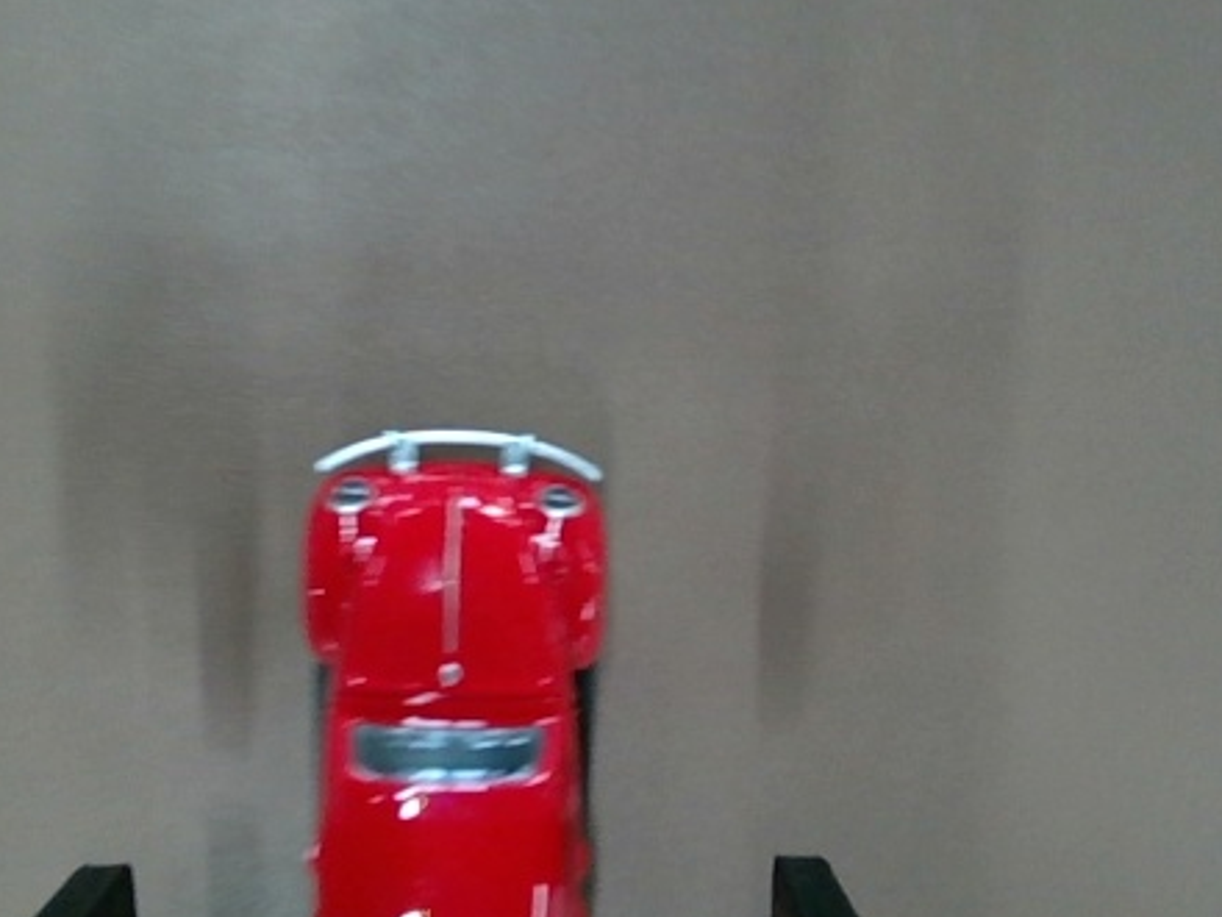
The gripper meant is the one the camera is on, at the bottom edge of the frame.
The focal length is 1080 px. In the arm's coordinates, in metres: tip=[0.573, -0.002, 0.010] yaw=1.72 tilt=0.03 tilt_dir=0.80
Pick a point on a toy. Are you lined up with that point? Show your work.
Toy: at (451, 771)
Spot straight below the gripper: (460, 883)
Gap right in the picture ≈ -0.001 m
Gap up in the picture ≈ 0.022 m
Picture right, in the arm's axes = (cos(yaw), sin(yaw)) = (cos(1.72), sin(1.72)) = (-0.149, 0.989)
Picture up, in the arm's axes = (-sin(yaw), cos(yaw)) = (-0.989, -0.149)
Move = gap right × picture right + gap up × picture up = -0.001 × (-0.149, 0.989) + 0.022 × (-0.989, -0.149) = (-0.022, -0.004) m
Goal = tip + move = (0.573, -0.002) + (-0.022, -0.004) = (0.551, -0.006) m
Length of the move = √((-0.022)² + (-0.004)²) = 0.022 m
Lined up (within 0.02 m)? 0.022 ≥ 0.02, so no
